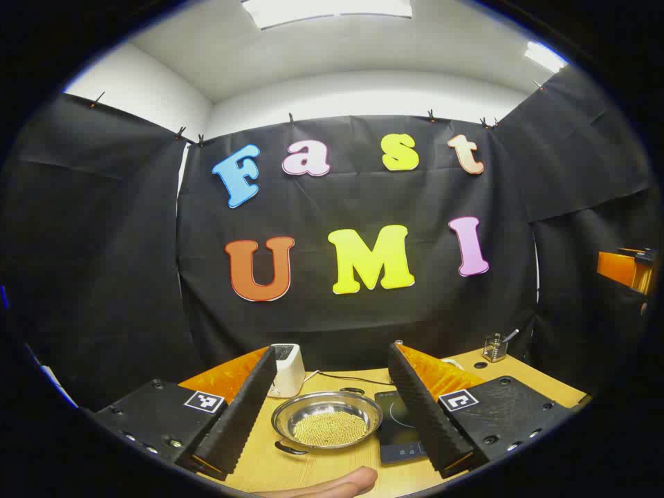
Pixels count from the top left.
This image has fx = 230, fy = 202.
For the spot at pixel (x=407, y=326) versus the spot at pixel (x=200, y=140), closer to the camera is the spot at pixel (x=407, y=326).
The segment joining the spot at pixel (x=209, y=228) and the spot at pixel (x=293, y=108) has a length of 1.485 metres.
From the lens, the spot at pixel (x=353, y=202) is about 0.947 metres away.
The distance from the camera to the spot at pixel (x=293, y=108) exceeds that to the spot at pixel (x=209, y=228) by 0.653 metres.
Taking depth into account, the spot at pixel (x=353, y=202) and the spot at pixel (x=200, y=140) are 1.020 metres apart.
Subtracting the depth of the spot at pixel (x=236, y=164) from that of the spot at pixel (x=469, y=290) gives -0.139 metres.
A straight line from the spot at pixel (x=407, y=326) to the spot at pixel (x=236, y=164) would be 1.185 metres long.
